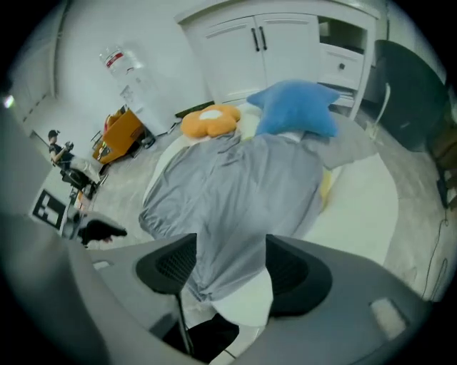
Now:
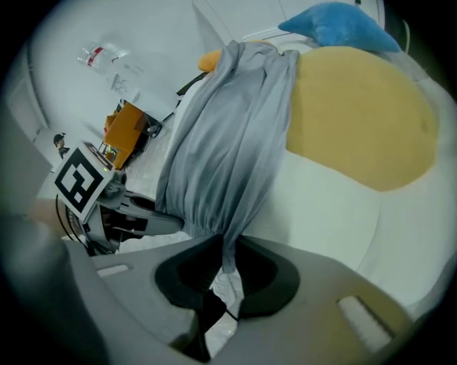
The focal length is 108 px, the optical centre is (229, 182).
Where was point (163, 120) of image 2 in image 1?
[157, 135]
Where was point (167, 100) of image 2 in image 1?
[164, 120]
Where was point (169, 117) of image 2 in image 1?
[163, 135]
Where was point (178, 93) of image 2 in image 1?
[176, 115]
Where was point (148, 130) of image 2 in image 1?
[142, 141]
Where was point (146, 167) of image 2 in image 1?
[132, 174]
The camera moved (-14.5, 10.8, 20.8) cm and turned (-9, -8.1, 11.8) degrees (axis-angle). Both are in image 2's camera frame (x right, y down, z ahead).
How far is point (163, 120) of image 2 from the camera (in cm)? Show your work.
Match in image 1: (157, 135)
Lens distortion: too large to triangulate
Depth by eye ~ 105.5 cm
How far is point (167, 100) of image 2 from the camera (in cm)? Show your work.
Match in image 1: (164, 120)
Lens distortion: too large to triangulate
Depth by eye ~ 87.6 cm
